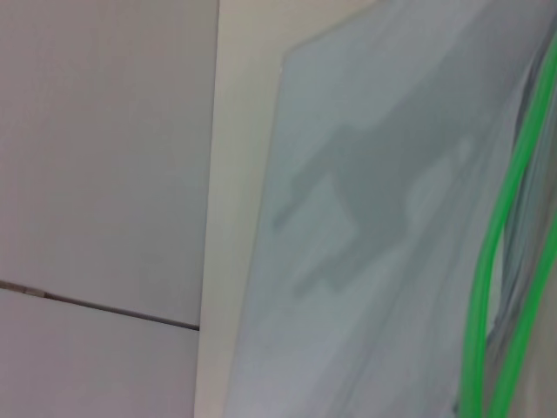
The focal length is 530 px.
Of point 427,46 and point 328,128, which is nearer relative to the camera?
point 427,46

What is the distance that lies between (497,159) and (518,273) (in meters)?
0.057

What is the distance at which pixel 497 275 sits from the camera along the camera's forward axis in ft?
0.790

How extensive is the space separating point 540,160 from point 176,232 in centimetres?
27.4

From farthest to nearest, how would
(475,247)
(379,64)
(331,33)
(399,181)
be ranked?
(331,33) → (379,64) → (399,181) → (475,247)

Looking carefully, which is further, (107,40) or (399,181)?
(107,40)

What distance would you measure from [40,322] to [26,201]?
80mm

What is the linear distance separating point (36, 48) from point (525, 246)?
1.171 feet

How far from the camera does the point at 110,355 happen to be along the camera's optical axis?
35.6 centimetres

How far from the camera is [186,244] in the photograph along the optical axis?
16.96 inches

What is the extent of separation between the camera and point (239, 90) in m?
0.482

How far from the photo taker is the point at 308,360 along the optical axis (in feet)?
1.024

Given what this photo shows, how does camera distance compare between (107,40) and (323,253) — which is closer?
(323,253)

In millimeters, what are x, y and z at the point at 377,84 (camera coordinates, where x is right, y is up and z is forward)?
(67, 81, 340)

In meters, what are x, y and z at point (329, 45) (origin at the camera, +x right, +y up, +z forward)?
(0.042, 0.123, 0.394)

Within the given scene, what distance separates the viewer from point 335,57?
0.384 meters

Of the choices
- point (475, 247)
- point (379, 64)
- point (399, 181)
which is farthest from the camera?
point (379, 64)

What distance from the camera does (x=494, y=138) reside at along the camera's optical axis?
0.262 meters

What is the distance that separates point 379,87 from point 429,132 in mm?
59

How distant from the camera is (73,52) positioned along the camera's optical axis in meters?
0.420

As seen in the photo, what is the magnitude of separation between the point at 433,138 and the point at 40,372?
0.879 ft

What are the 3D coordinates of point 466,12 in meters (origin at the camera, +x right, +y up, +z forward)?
(0.109, 0.112, 0.301)

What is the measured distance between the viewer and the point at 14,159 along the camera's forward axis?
35.7 cm
